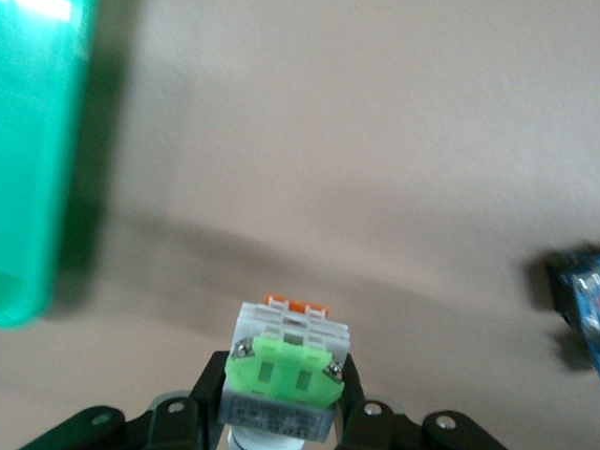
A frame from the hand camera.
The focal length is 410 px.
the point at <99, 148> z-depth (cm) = 22.0
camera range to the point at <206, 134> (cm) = 21.6
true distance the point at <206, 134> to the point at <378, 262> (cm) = 11.6
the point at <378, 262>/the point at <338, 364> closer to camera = point at <338, 364>
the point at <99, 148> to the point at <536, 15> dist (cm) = 23.0
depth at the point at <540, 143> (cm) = 20.6
